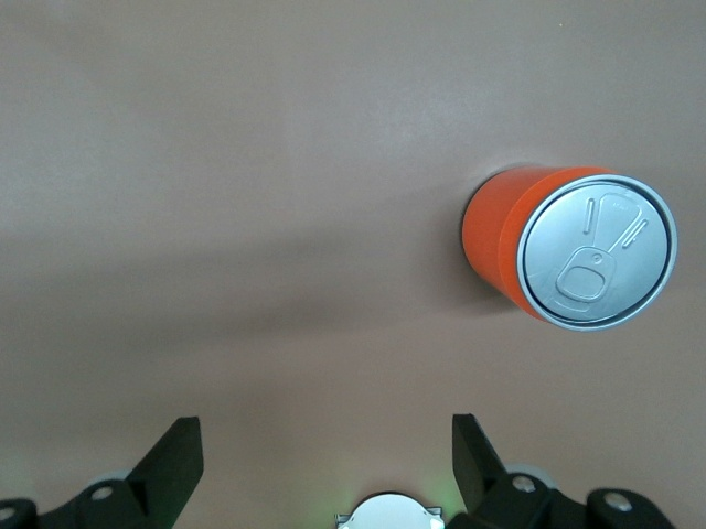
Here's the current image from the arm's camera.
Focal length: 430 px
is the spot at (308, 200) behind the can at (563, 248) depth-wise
Yes.
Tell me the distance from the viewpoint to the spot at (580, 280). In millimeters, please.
Maybe 452 mm.
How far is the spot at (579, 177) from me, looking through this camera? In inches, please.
Maybe 16.7 in.
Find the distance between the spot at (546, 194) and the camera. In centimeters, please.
About 43.1 cm from the camera.
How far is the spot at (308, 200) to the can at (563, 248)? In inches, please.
Roughly 13.6 in in a straight line.
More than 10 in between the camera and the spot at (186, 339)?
Yes.
